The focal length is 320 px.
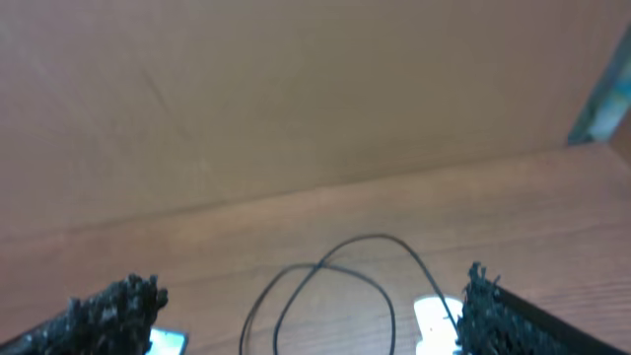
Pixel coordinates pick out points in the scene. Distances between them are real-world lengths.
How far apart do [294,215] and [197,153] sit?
21.1cm

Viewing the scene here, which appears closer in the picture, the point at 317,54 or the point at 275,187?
the point at 317,54

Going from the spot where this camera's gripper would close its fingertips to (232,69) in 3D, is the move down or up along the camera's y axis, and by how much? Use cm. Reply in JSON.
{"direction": "up", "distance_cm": 18.8}

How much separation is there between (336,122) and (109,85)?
1.151 feet

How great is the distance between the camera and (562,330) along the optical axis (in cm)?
6.3

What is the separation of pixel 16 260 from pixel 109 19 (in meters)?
0.620

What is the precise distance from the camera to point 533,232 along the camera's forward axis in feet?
1.626

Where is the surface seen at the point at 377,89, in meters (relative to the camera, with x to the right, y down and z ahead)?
(0.099, -0.134, 0.493)

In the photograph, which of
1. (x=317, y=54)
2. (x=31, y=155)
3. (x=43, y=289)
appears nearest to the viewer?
(x=317, y=54)

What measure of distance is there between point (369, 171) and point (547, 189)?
303 mm

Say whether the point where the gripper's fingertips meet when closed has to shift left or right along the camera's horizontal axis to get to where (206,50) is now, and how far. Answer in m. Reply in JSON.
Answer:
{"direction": "left", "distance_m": 0.146}

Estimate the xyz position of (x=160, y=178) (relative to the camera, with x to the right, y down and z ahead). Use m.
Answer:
(-0.295, 0.006, 0.618)

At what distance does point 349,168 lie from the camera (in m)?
0.617

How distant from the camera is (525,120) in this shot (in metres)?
0.548

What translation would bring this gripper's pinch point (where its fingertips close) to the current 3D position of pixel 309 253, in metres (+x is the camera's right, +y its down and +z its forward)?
(-0.006, 0.100, 0.460)

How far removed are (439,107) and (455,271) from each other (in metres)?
0.260

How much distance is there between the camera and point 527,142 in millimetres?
586

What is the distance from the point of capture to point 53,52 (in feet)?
1.424

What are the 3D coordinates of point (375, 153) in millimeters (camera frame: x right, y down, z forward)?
(115, -42, 591)

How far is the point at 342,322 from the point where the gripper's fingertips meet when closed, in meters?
0.416

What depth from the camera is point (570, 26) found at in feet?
1.413

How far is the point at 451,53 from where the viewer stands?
17.88 inches

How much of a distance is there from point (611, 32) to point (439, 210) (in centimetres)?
34.3

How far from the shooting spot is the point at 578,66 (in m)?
0.476

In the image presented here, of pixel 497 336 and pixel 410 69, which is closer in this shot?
pixel 497 336

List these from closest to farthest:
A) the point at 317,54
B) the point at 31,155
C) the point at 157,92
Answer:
the point at 317,54
the point at 157,92
the point at 31,155

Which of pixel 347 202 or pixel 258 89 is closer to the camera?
pixel 258 89
